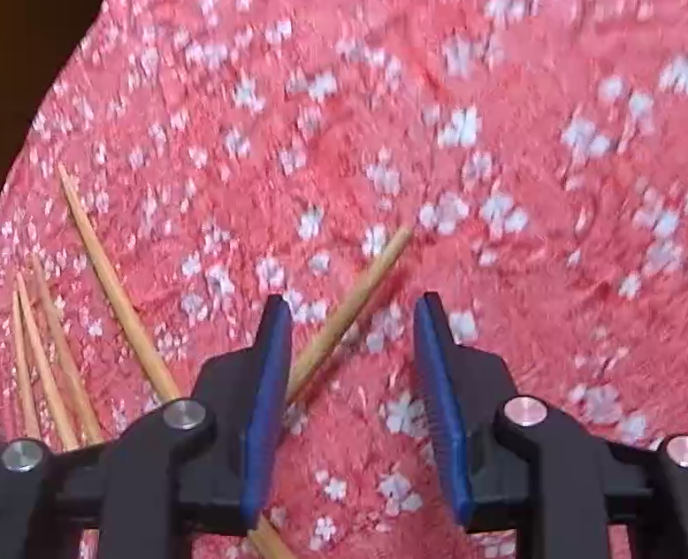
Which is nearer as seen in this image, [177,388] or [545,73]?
[545,73]

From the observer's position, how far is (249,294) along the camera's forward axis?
0.175 m

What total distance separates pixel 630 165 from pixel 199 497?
116 millimetres

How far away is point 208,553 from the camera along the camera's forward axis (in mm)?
168

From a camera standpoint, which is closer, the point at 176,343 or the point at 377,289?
the point at 377,289

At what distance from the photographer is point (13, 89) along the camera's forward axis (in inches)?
43.80

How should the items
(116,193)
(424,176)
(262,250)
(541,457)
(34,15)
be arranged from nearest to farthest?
1. (541,457)
2. (424,176)
3. (262,250)
4. (116,193)
5. (34,15)

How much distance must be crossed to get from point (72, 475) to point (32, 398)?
0.678 ft

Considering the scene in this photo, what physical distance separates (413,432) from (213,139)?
13.1 centimetres

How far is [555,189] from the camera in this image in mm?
127

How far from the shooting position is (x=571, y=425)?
7.8 centimetres

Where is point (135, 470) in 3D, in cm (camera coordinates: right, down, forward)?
(-3.0, 2.9, 7.1)

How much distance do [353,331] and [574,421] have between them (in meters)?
0.081

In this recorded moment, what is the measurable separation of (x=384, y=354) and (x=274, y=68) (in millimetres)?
112

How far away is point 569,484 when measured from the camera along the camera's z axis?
0.223 feet

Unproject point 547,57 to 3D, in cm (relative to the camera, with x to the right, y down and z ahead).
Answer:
(5.6, -5.8, 13.1)

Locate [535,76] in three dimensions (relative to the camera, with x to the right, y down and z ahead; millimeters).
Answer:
(52, -53, 133)

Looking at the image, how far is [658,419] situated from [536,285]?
4.5 centimetres

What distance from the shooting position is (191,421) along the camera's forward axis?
0.082m

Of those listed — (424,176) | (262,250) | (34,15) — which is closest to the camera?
(424,176)

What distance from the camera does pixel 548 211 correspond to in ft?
0.419

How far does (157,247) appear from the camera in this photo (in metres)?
0.206

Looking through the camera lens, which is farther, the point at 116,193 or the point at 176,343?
the point at 116,193
